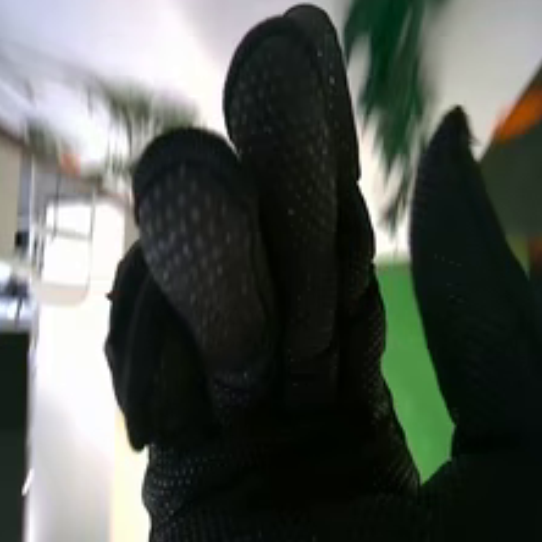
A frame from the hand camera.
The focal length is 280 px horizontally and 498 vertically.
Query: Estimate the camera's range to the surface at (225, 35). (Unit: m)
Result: 0.13 m
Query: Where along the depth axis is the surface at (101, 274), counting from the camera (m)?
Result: 2.90 m
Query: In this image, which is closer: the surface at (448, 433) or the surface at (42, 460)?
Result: the surface at (448, 433)
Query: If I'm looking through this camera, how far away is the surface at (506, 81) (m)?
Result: 0.14 m
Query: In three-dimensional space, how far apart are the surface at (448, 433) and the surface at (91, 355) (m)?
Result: 3.10 m
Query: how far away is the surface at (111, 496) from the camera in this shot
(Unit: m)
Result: 2.70 m
